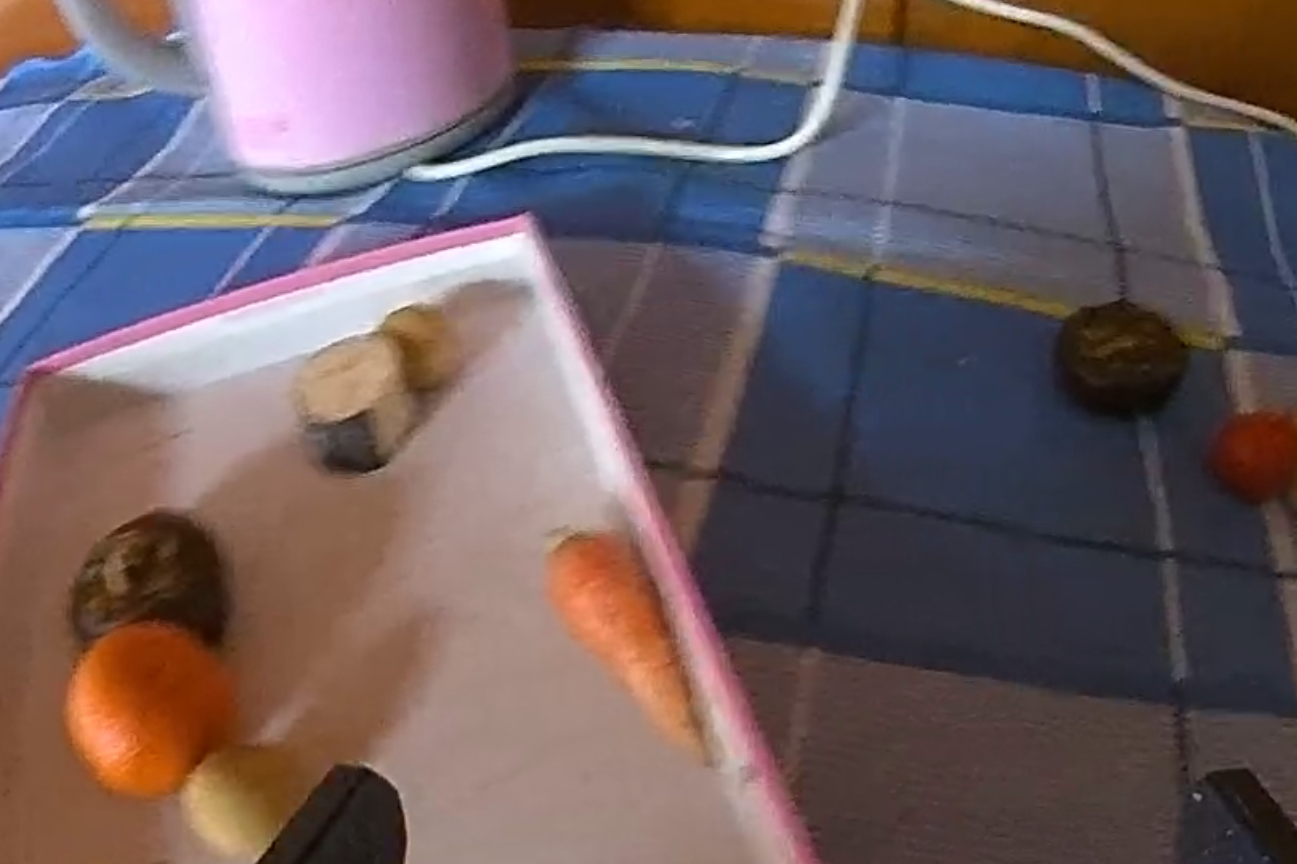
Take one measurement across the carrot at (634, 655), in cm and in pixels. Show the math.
Actual size: about 5.5 cm
Edge pixels: (570, 532), (683, 748)
Apparent size = sqrt((683 - 570)^2 + (748 - 532)^2) = 244 px
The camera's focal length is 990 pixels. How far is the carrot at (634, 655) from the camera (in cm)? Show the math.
Depth = focal length * actual size / apparent size = 990 * 5.5 / 244 = 22.3 cm
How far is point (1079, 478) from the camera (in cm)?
27.8
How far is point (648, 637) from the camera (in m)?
0.210
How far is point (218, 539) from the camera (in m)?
0.243
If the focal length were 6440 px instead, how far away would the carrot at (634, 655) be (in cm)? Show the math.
Depth = focal length * actual size / apparent size = 6440 * 5.5 / 244 = 145.2 cm
